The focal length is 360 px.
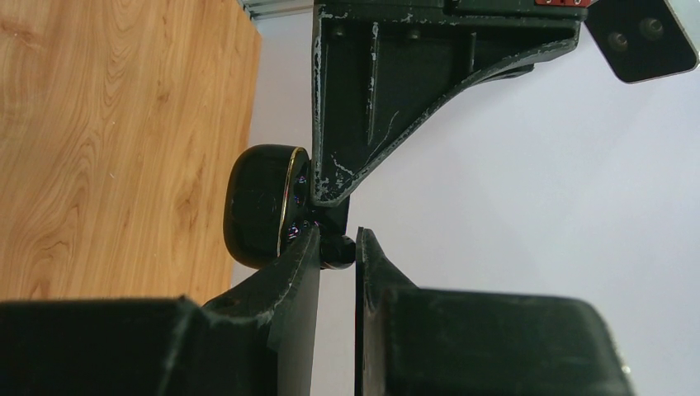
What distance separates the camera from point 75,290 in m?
0.379

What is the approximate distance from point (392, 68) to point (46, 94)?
1.272 feet

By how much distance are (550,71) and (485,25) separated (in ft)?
2.037

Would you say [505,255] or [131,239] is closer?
[131,239]

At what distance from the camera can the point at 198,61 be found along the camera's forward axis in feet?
1.931

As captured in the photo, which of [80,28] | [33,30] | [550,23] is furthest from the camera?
[80,28]

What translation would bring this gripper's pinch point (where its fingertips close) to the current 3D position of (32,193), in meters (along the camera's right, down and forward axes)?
(-0.298, -0.020, 0.191)

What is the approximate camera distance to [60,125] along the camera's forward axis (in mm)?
367

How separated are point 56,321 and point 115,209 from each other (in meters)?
0.471

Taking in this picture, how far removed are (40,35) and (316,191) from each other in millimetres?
382

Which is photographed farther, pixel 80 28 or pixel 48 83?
pixel 80 28

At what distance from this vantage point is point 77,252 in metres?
0.382

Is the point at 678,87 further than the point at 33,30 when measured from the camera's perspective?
Yes

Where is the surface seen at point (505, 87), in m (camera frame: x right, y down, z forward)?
(0.292, -0.199, 0.647)

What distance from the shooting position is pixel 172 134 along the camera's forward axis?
1.726 feet

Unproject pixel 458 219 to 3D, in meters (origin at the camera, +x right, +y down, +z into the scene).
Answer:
(0.194, 0.041, 0.613)

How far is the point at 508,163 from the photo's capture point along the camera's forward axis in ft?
2.022

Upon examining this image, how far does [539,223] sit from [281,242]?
0.561 metres

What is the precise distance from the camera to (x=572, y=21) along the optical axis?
0.417 feet

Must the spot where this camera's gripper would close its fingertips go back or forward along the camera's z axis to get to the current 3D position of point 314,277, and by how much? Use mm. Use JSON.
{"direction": "back", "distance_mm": 56}

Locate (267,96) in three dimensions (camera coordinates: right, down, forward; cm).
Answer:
(-17.0, -21.4, 76.4)

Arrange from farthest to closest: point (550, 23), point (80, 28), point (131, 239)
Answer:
point (131, 239) > point (80, 28) > point (550, 23)

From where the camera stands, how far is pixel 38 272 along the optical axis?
344 mm

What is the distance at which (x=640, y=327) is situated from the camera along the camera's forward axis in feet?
1.707

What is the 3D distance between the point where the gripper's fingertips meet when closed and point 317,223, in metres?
0.016

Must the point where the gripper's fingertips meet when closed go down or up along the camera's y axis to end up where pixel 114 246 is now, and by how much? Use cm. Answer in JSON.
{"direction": "down", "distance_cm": 4.3}

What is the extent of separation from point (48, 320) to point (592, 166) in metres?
0.708
